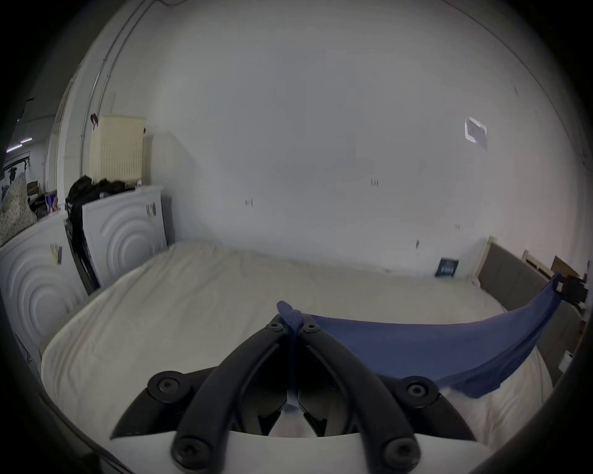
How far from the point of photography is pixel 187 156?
2.410ft

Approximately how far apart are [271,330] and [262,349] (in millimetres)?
18

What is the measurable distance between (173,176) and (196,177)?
0.15m

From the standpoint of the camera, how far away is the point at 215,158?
754 millimetres

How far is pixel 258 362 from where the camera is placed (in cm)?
6.0

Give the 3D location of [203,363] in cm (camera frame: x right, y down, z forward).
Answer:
(-24.1, 32.5, 33.4)

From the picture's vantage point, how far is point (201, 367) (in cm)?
32.3

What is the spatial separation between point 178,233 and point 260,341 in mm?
1057

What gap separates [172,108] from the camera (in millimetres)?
612

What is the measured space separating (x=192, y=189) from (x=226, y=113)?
0.43 m

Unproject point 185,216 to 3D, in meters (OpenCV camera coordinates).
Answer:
(-0.622, -0.119, 0.848)

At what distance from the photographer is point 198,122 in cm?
67.7

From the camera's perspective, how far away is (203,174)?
2.549ft

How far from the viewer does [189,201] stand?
821mm

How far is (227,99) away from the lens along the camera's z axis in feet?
2.13

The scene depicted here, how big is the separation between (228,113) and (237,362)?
96.0cm

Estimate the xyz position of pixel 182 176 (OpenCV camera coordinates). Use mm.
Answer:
(-608, -324, 770)
